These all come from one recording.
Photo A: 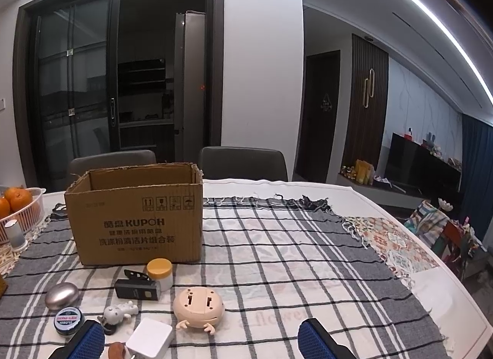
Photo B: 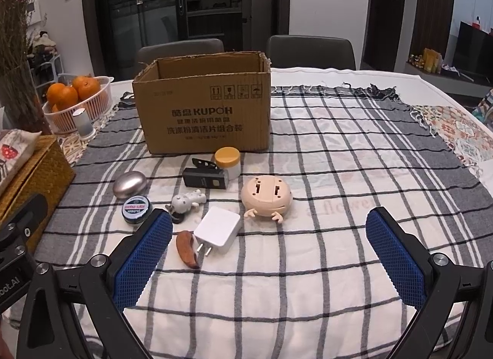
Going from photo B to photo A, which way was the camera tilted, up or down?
up
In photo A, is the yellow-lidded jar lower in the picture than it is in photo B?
yes
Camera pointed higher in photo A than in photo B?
yes
